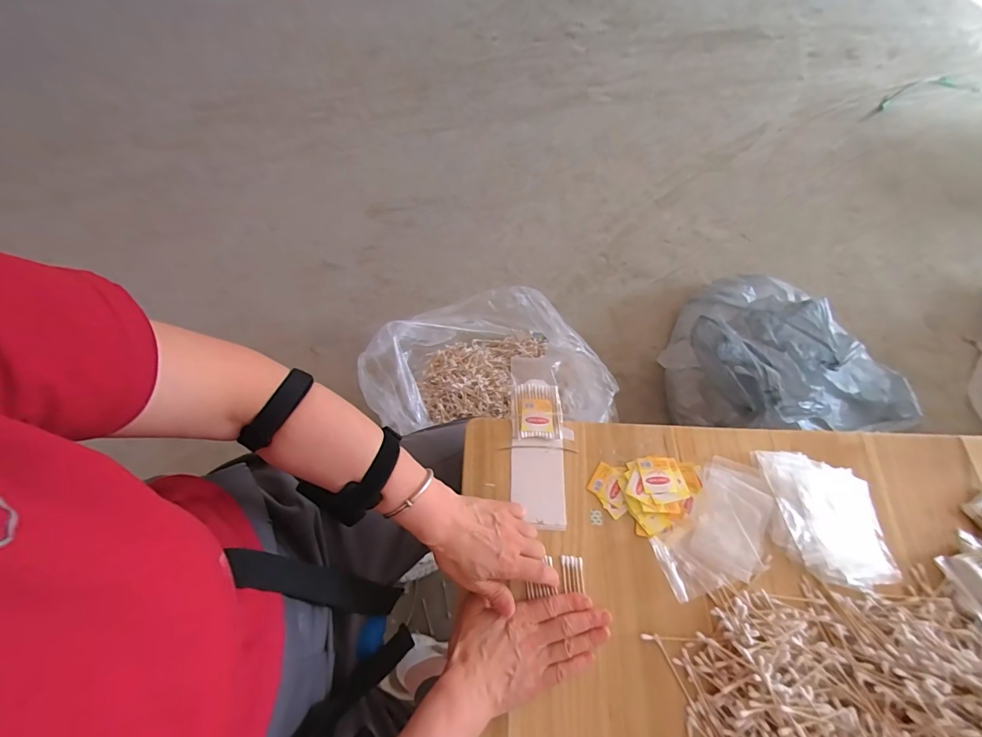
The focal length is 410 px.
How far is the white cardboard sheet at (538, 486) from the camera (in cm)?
48.5
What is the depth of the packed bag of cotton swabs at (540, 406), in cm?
52.4
